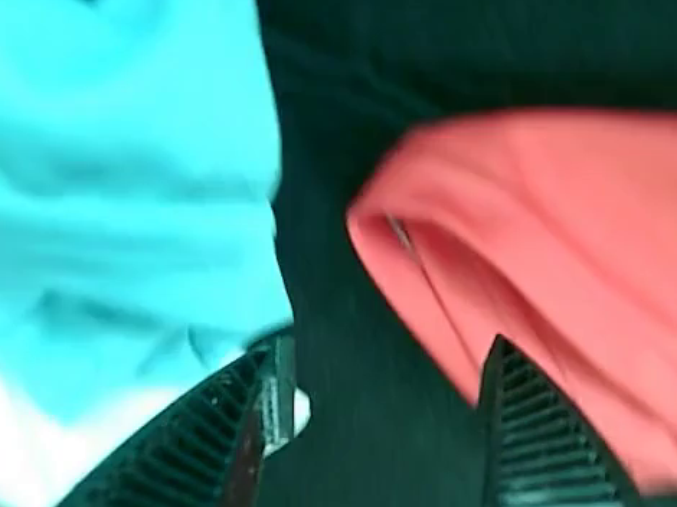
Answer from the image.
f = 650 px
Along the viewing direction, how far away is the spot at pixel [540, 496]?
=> approximately 85 millimetres
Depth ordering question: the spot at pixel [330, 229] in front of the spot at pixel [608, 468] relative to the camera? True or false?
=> false
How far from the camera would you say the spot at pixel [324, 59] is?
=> approximately 182 millimetres
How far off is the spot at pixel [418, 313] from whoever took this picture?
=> approximately 191 millimetres
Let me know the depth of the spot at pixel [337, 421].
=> approximately 194 millimetres
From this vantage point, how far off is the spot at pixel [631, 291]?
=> approximately 189 millimetres
